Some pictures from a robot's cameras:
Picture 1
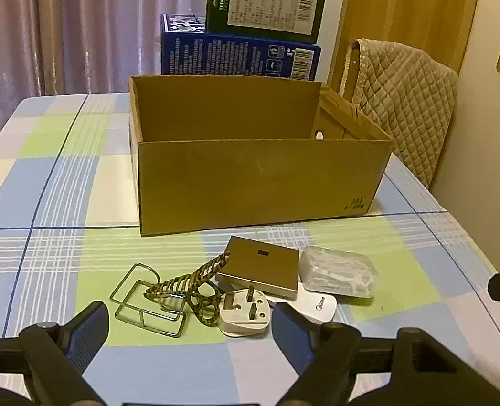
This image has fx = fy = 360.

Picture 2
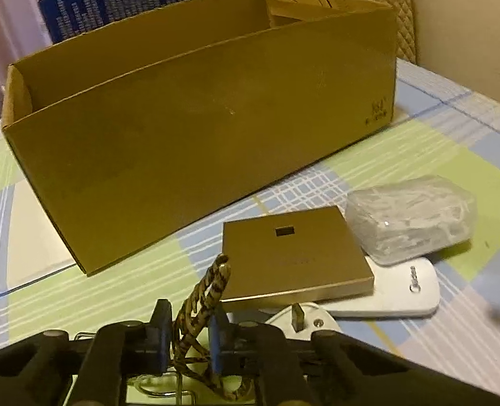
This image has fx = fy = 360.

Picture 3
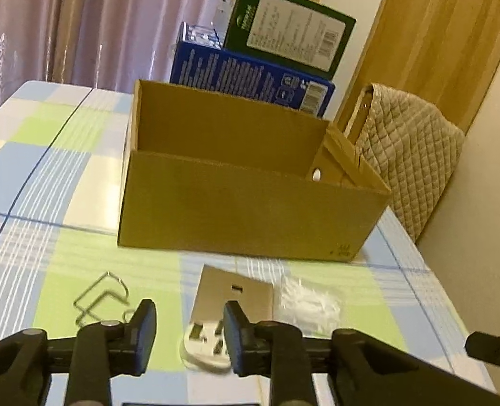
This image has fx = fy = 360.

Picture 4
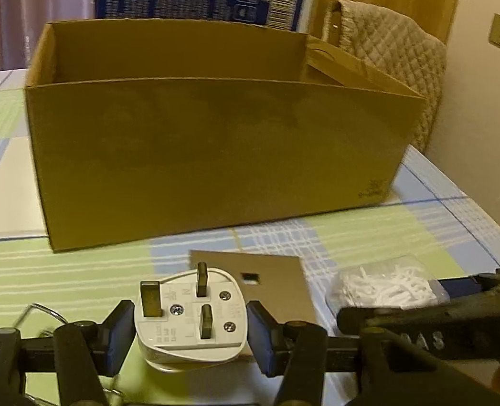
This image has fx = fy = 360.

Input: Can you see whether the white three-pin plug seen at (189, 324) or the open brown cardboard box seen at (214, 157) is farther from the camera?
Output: The open brown cardboard box
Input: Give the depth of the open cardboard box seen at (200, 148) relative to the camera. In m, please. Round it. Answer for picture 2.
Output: 0.24 meters
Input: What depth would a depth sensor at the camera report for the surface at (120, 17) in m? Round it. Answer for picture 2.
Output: 0.38 meters
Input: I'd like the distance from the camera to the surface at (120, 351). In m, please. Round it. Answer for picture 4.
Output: 0.11 meters
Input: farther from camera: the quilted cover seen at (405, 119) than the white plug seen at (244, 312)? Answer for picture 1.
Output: Yes
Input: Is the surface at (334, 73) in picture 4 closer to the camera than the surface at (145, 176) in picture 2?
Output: No
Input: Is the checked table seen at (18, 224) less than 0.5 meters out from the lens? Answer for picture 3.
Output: Yes
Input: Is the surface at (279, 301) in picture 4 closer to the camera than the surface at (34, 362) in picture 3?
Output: No
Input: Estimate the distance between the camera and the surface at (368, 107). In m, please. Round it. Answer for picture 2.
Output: 0.32 meters
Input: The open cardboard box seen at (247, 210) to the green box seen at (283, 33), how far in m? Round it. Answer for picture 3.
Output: 0.32 meters
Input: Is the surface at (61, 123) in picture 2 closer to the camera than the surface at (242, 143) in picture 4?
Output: Yes
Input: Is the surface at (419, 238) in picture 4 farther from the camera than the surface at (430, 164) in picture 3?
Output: No
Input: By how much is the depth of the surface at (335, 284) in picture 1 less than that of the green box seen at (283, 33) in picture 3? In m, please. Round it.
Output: 0.16 meters
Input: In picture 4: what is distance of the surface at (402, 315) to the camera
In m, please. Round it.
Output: 0.16 meters
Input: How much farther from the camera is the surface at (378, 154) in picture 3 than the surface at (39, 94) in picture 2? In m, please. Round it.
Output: 0.57 meters
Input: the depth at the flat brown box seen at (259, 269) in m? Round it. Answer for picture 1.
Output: 0.38 meters
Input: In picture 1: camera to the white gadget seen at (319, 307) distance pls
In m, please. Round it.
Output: 0.36 meters
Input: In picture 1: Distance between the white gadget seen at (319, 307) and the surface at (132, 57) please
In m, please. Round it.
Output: 1.45 meters
